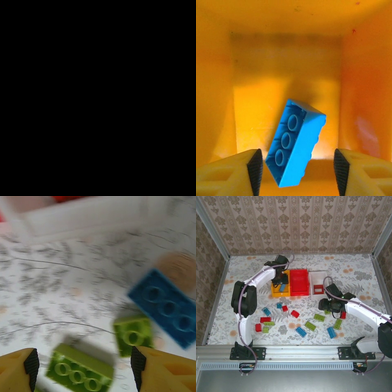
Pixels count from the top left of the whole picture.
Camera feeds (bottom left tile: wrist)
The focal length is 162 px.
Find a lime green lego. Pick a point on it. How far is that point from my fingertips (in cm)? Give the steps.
Where the fingertips would meet: pixel (84, 354), depth ≈ 9.3 cm
Lime green lego: pixel (81, 369), depth ≈ 15.3 cm
Forward = object depth − fingertip depth = 15.3 − 9.3 = 6.0 cm
Right of the fingertips ≈ -0.2 cm
Down from the fingertips ≈ 3.8 cm
Straight-line distance = √(forward² + right² + down²) = √(6.0² + (-0.2)² + 3.8²) = 7.1 cm
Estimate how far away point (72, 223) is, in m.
0.127
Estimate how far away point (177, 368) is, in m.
0.071
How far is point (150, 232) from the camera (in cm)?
14.5
